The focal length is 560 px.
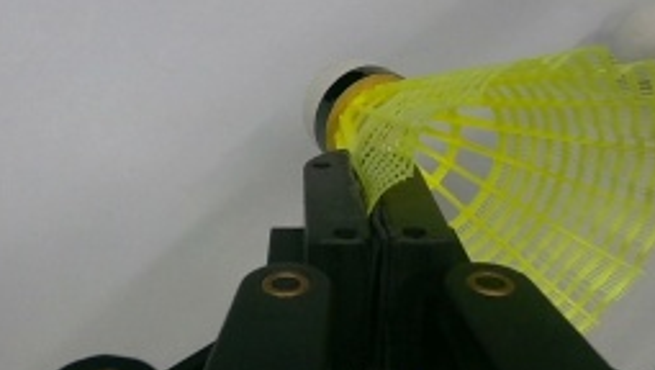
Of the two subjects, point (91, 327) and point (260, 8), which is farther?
point (260, 8)

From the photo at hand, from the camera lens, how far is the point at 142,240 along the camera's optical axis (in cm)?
18.9

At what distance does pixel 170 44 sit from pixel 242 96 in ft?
0.117

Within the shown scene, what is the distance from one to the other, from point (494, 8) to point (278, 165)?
10.7 cm

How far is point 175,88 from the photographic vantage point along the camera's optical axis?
20.8cm

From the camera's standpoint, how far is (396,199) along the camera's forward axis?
10.1 centimetres

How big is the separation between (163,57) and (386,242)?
0.510ft

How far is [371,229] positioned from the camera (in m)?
0.094

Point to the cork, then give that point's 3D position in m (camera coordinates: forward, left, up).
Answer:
[337, 91], at (0.137, -0.002, 0.023)

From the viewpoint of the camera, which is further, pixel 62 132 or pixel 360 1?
pixel 360 1

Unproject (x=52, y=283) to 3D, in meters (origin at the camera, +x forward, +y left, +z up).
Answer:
(0.182, 0.092, -0.033)

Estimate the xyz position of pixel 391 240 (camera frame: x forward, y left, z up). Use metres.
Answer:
(0.086, -0.010, -0.009)

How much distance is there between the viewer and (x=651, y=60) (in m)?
0.196

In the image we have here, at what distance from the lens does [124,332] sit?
0.178m

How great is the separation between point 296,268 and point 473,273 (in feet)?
0.085

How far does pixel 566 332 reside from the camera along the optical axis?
0.224 feet

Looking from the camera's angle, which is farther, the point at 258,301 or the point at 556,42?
the point at 556,42

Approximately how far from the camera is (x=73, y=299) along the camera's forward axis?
181 millimetres
